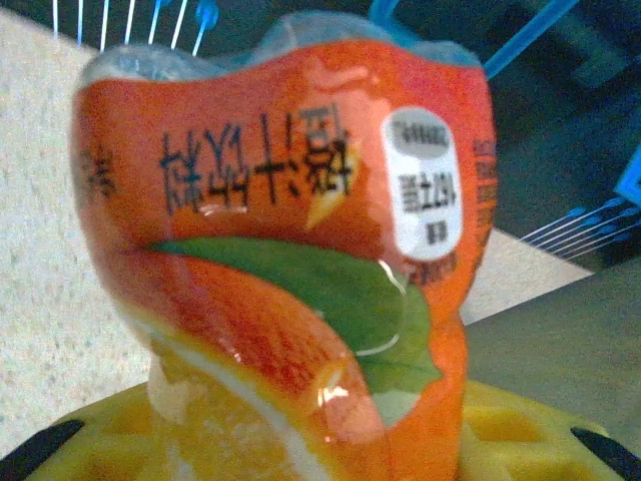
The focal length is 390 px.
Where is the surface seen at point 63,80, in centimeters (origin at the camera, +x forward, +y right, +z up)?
(32.2, -21.4, 13.3)

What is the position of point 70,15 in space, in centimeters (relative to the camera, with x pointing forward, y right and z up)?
(32.3, -20.9, 18.8)

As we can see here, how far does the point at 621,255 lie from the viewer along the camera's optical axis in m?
0.603

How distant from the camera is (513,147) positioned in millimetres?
424

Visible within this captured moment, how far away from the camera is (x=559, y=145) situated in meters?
0.418

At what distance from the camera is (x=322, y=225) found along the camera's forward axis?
0.051 metres

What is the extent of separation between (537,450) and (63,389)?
270 mm

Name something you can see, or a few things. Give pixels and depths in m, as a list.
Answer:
- orange-labelled bottle (300,230): 0.051 m

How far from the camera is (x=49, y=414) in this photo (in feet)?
0.754

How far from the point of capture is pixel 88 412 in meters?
0.066

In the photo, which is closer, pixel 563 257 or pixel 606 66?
pixel 606 66

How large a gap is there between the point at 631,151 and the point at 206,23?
0.452m

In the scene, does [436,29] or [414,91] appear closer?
[414,91]

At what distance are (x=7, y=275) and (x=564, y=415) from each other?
30.3 centimetres

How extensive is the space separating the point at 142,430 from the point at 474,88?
7.7 cm

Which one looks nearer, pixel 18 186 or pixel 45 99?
pixel 18 186

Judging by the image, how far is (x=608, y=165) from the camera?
440 mm

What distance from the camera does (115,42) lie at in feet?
1.121
